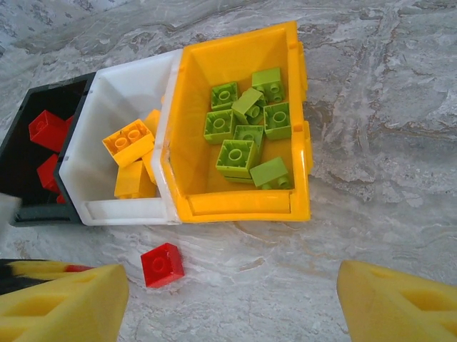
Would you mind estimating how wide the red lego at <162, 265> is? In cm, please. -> 3.6 centimeters.
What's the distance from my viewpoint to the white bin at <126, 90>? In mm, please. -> 354 millimeters.
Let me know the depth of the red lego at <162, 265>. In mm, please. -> 264 millimeters.
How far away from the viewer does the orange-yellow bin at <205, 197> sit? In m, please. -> 0.249 meters.
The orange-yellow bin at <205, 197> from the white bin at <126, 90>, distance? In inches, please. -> 7.8 inches.
